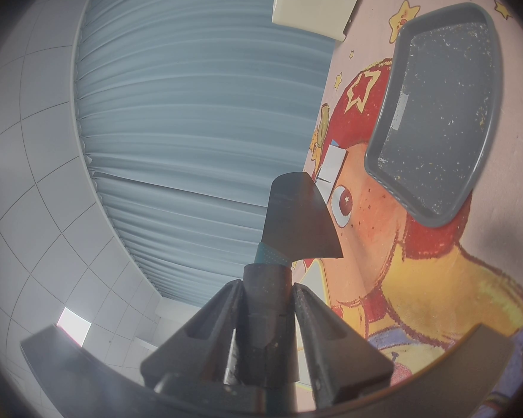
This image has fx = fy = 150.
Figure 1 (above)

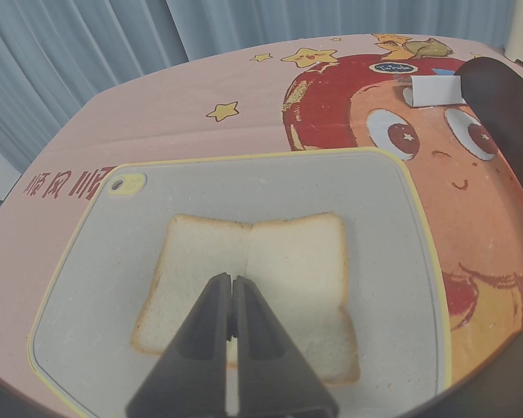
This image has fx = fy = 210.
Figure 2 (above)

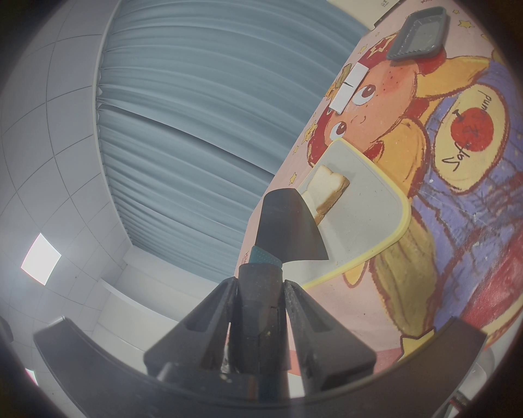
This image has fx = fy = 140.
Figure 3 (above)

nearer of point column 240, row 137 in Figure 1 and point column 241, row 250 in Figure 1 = point column 240, row 137 in Figure 1
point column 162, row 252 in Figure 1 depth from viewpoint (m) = 1.8
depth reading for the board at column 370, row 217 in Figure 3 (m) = 0.1
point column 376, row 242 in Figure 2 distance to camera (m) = 0.1
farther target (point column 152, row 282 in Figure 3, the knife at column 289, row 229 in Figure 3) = point column 152, row 282 in Figure 3
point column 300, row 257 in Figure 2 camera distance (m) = 0.1
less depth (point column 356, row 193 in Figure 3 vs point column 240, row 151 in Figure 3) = point column 356, row 193 in Figure 3
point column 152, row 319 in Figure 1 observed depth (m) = 2.5
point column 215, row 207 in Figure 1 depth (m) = 1.2
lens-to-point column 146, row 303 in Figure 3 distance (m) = 2.1
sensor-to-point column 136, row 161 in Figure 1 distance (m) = 1.0
